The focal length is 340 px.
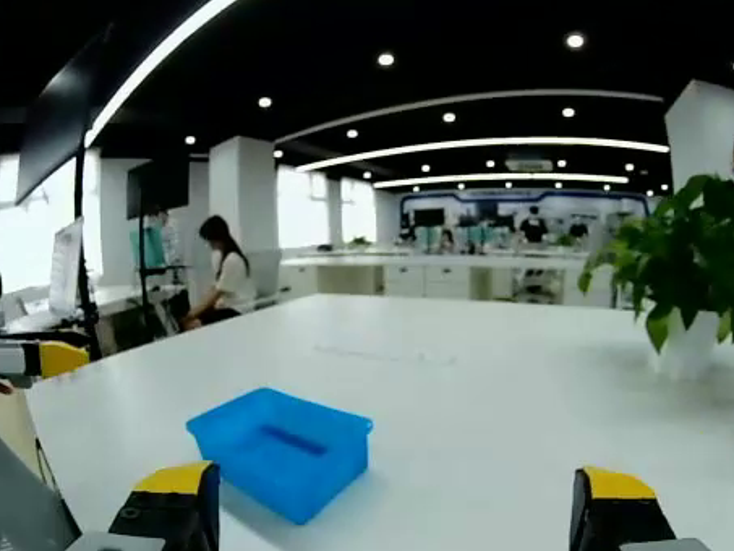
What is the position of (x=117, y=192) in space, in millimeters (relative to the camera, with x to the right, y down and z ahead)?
(-3284, -1163, 3525)

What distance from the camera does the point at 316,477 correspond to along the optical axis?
23.6cm

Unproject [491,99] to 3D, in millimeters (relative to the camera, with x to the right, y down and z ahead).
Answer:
(1447, -2162, 3547)

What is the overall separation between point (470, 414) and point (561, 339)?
399 mm

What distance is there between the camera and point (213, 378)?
55.5 cm

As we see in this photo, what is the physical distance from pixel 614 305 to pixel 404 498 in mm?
2637

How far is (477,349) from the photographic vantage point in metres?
0.646

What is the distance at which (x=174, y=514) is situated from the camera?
8.7 cm

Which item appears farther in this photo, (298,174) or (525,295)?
(298,174)

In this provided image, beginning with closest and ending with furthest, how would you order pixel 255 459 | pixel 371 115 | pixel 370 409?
pixel 255 459
pixel 370 409
pixel 371 115

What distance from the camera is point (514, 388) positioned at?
0.461 m

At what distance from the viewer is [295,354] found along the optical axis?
68.3 cm

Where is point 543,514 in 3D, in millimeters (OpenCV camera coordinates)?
(145, 198, 205)

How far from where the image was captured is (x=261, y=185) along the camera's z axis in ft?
14.057

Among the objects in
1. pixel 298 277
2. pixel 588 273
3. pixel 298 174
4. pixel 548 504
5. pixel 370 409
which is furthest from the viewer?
pixel 298 174

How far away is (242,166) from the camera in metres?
3.959

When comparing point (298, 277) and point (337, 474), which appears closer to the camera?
point (337, 474)

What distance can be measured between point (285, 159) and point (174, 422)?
5.600m

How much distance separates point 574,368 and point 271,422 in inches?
19.35

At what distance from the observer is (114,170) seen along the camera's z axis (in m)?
3.455

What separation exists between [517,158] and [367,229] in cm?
280.1

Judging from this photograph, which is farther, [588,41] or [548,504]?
[588,41]

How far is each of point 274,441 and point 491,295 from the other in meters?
3.528
